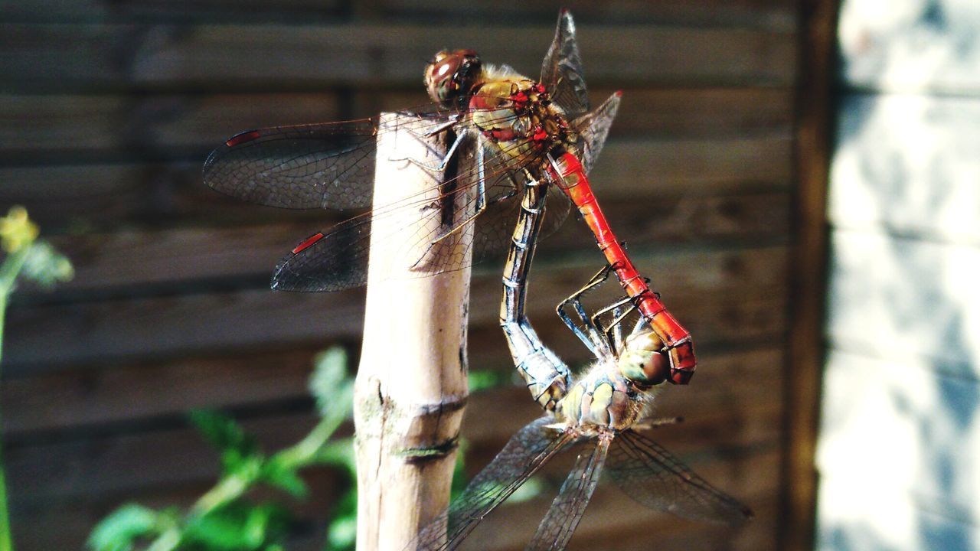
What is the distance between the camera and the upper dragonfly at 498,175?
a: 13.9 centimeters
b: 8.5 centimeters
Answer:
a
